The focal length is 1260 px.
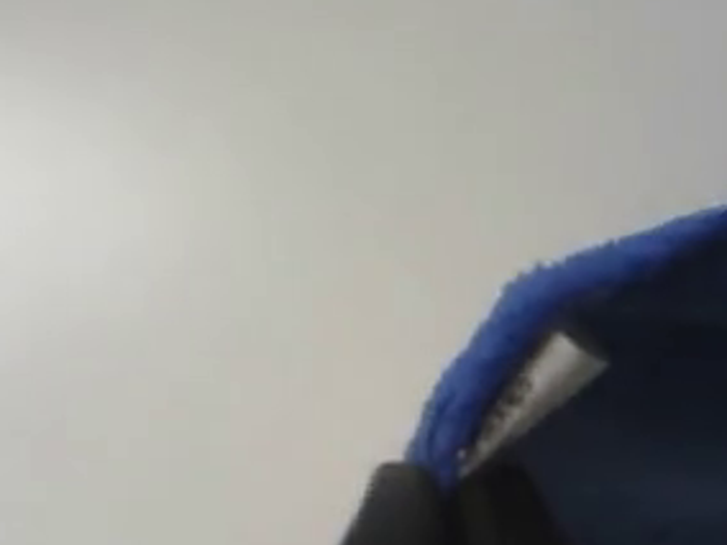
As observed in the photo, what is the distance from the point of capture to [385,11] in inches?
17.16

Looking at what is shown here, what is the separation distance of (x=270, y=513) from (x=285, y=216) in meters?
0.102

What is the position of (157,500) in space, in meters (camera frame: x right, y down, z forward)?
(-0.073, 0.080, 0.456)

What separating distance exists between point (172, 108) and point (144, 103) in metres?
0.013

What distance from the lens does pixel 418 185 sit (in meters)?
0.425

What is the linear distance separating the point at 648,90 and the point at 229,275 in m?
0.161

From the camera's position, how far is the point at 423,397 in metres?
0.417

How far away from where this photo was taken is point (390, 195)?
1.407 ft

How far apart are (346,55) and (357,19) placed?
13 millimetres

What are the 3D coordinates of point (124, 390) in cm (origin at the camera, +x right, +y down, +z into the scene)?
(-8.7, 4.3, 46.6)

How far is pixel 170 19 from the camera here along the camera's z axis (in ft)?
1.549

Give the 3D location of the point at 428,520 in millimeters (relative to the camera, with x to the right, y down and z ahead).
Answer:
(5, 20, 103)

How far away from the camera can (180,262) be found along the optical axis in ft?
1.513

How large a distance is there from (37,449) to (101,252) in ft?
0.251

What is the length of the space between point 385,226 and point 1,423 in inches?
6.72

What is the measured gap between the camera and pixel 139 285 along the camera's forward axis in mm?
467

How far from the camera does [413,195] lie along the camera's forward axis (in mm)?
425

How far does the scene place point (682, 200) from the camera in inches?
15.25
